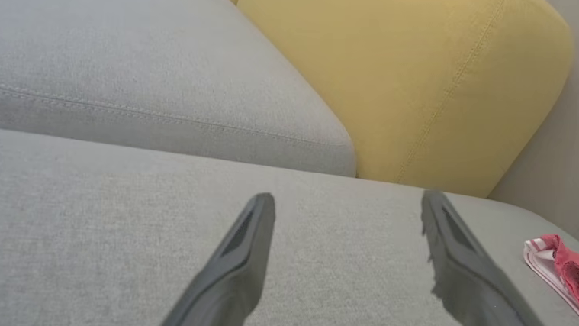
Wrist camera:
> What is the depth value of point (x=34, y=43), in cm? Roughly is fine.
It's roughly 46cm from the lens.
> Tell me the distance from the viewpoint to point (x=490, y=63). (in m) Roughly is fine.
Somewhere near 0.53m.
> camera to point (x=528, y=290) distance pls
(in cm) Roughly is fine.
About 31cm.
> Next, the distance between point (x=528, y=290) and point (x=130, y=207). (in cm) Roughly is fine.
I get 34cm.
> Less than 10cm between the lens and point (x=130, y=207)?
no
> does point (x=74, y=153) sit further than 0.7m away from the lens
no
